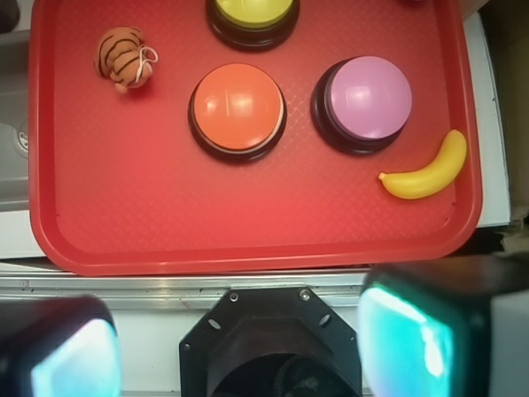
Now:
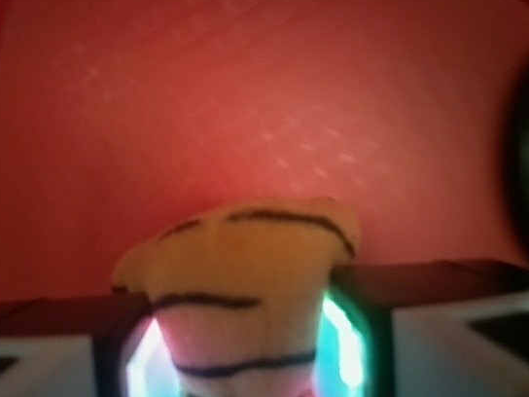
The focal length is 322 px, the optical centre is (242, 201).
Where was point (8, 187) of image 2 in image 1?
[69, 76]
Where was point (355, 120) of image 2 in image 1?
[167, 26]
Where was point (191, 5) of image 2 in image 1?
[111, 10]
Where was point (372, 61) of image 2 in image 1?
[168, 8]
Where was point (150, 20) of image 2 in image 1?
[100, 18]
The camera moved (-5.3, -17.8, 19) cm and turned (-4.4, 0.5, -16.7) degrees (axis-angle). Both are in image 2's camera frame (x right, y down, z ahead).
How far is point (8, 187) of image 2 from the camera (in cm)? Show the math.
Match in image 1: (69, 76)
Lens distortion: too large to triangulate
Depth by eye ≈ 9.2 cm
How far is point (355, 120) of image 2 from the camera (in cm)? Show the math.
Match in image 1: (167, 26)
Lens distortion: small
Corrected for the turn = (167, 26) rotated by (4.4, -0.5, 16.7) degrees = (220, -23)
Disparity in y = -23 − 120 = -143 px
Pixels from centre = -23 − 201 = -224 px
Depth = (focal length × move down − pixels from centre × move ahead) / disparity = (322 × (-17.8) − (-224) × 19) / (-143) = (-5731.6 − (-4256)) / (-143) = -1475.6 / (-143) = 10.3 cm
